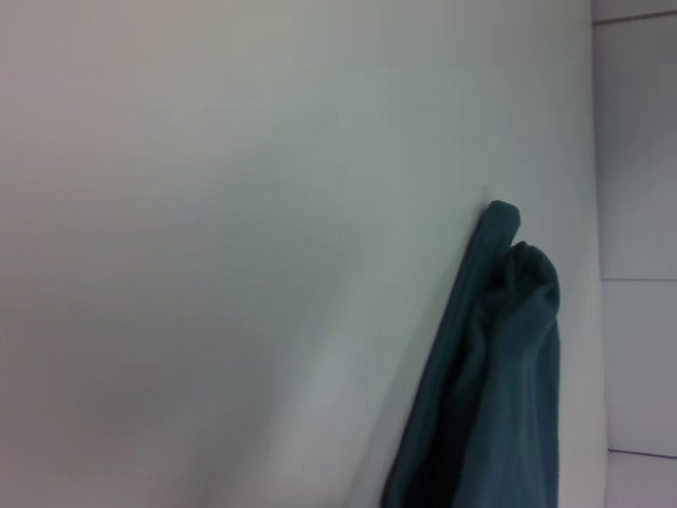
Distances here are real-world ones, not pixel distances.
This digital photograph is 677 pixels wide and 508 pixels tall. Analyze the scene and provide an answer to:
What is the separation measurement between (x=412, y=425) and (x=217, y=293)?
127mm

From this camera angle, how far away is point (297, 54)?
0.16m

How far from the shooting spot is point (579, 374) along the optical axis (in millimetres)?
745

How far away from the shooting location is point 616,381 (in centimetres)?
110.0

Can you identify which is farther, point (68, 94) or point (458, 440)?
point (458, 440)

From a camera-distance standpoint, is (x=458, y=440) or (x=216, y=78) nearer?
(x=216, y=78)

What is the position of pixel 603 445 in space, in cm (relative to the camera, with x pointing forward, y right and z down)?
(107.5, 44.9, 30.8)

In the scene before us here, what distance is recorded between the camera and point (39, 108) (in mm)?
91

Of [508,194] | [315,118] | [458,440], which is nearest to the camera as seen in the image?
[315,118]

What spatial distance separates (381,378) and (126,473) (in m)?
0.11

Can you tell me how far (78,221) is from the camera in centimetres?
9.7

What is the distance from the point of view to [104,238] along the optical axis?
102 mm

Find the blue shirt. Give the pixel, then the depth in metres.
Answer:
(497, 370), 0.257 metres

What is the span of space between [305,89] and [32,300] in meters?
0.09

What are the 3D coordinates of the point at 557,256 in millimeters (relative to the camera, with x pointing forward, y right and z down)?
(581, 203, -2)

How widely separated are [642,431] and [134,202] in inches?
48.24

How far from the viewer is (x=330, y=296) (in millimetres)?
174

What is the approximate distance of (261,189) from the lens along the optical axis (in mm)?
142
